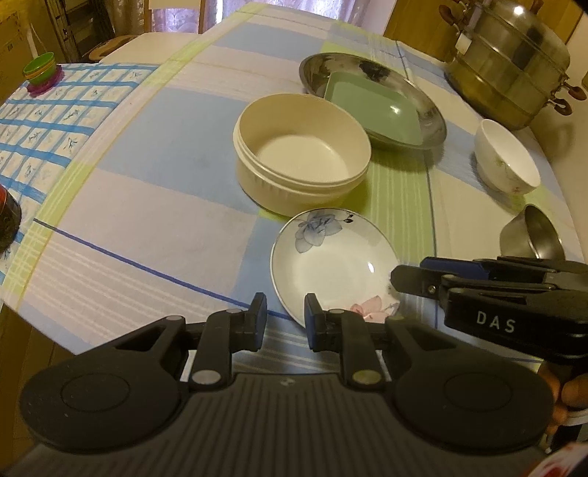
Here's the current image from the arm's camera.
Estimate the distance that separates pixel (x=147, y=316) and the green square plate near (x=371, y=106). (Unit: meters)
Roughly 0.366 m.
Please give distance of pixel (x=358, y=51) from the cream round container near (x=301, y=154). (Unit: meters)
Somewhere around 0.361 m.
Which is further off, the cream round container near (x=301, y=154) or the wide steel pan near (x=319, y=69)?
Looks like the wide steel pan.
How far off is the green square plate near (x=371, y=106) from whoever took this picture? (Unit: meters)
Its depth is about 0.345 m.
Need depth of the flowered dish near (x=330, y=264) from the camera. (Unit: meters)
It's roughly 0.215 m from the lens.
